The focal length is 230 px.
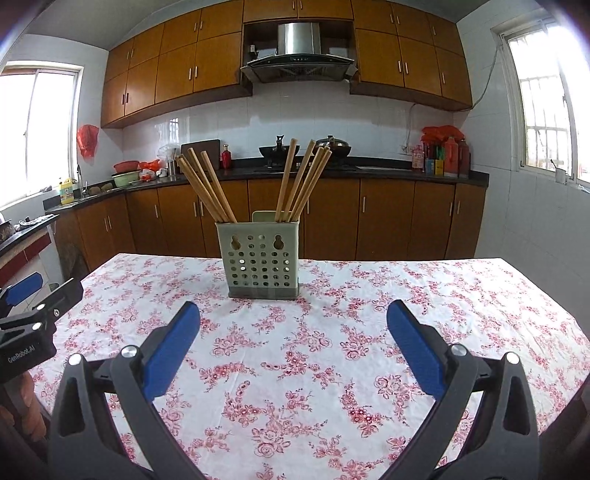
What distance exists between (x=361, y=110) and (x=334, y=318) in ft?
6.441

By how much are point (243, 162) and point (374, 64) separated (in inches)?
55.46

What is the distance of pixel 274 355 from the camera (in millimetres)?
267

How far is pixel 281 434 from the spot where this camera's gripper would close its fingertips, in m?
0.157

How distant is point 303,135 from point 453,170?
52.95 inches

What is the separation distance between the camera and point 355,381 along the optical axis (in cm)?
22.3

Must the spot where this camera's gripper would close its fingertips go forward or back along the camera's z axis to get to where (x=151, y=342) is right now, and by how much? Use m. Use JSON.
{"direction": "back", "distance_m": 0.058}

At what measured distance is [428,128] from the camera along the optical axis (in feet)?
5.451

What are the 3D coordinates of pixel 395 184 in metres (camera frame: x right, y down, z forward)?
(0.694, -0.385, 1.405)

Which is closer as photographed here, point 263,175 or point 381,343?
point 381,343

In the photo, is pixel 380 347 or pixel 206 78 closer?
pixel 380 347

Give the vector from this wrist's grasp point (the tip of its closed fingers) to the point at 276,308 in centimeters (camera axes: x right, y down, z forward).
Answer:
(-3.0, 7.5, 23.2)

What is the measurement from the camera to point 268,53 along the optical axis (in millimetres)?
1540

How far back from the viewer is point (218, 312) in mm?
349

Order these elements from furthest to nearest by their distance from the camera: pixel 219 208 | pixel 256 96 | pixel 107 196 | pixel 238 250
pixel 256 96
pixel 107 196
pixel 238 250
pixel 219 208

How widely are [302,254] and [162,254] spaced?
1168 mm

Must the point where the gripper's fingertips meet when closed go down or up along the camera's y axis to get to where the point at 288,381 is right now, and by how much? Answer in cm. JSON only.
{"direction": "down", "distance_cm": 12.6}

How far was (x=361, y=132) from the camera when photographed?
1.793m

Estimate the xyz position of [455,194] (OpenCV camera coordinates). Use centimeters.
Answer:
(122.4, -35.0, 138.1)

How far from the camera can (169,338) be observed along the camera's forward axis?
7.8 cm

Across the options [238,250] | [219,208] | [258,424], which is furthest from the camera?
[238,250]

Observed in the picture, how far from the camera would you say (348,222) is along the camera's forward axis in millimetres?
1521

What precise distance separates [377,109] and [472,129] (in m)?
0.925

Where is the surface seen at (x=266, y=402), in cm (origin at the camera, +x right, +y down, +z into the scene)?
(-3.0, 17.5, 19.9)

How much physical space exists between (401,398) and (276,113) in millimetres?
2072

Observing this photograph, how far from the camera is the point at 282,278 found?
14.74 inches

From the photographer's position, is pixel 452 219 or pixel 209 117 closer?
pixel 452 219
